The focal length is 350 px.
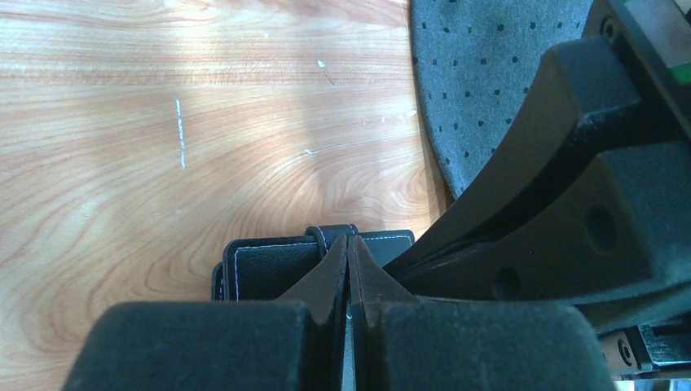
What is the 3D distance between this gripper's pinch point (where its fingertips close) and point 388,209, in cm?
5.3

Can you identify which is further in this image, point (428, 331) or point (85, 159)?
point (85, 159)

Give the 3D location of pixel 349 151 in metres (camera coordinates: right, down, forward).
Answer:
(-0.001, -0.024, 0.174)

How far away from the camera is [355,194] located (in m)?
0.178

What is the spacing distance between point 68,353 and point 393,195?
15.2cm

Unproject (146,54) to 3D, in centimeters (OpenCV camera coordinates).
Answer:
(-6.4, -4.5, 10.9)

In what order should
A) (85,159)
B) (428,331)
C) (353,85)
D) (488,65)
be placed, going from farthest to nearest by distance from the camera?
1. (488,65)
2. (353,85)
3. (85,159)
4. (428,331)

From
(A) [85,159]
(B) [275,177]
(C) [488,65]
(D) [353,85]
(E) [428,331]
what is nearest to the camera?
(E) [428,331]

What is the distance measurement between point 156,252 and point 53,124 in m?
0.046

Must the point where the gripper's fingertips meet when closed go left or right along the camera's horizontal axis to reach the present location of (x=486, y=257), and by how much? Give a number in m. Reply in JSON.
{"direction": "right", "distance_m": 0.037}

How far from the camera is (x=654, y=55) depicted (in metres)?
0.062

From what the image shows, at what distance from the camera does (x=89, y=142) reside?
0.327ft

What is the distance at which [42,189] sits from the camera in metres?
0.093

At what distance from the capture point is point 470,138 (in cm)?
24.4

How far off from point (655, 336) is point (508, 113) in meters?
0.189

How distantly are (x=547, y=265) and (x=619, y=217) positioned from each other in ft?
0.072

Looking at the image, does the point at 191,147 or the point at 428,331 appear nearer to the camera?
the point at 428,331

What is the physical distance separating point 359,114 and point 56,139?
0.121m

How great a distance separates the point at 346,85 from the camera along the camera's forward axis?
170mm

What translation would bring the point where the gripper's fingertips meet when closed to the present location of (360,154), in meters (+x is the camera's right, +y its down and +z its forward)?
(0.005, -0.041, 0.029)

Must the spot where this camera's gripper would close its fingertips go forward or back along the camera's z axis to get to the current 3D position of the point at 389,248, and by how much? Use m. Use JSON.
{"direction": "forward", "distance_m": 0.020}

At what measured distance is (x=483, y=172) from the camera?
0.330 feet

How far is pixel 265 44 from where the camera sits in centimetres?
13.8

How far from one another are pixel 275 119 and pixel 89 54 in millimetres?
62

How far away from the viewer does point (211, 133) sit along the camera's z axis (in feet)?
0.409

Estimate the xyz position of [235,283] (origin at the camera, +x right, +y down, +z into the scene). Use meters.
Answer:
(-0.039, 0.028, 0.116)

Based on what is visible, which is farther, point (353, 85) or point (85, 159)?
point (353, 85)
